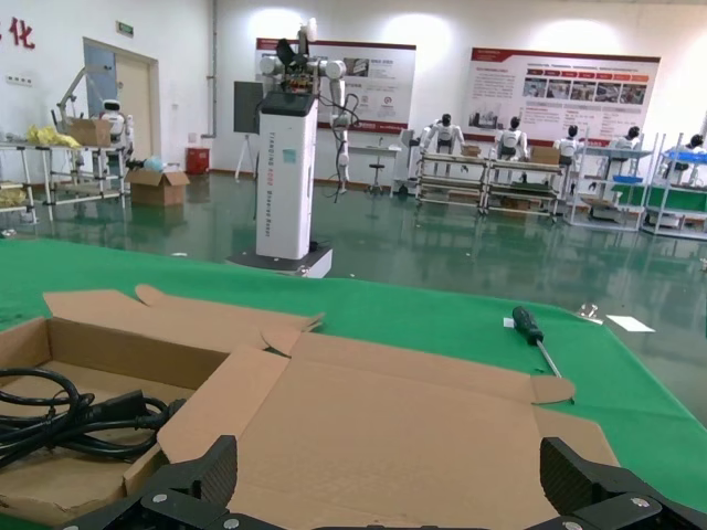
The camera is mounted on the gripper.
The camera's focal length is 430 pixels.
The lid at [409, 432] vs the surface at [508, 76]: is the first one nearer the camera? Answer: yes
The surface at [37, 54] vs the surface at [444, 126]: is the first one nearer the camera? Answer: yes
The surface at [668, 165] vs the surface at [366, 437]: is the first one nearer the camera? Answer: no
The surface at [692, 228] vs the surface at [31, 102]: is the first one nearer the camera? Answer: no
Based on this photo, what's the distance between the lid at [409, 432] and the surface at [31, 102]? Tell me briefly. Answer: Looks like 5.99m.
